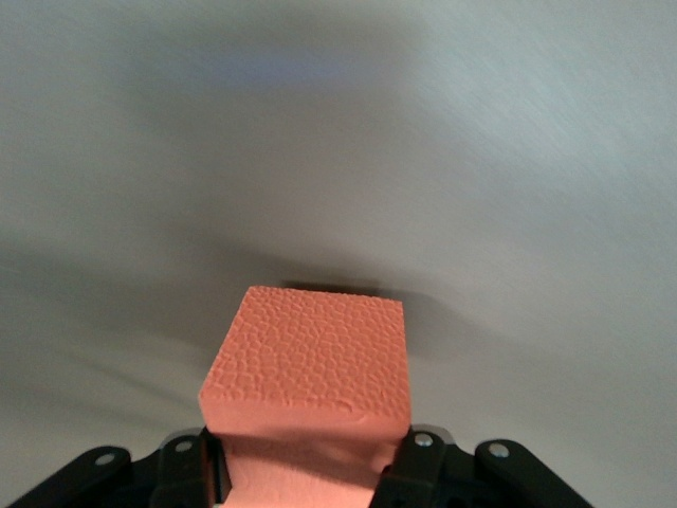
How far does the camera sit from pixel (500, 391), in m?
0.190 m

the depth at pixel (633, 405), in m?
0.187 m

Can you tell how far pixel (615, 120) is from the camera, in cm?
14.0 cm

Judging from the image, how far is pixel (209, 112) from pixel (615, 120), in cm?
14.4 cm

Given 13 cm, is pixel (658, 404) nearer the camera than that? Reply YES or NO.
NO

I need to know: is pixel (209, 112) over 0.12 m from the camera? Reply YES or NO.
YES

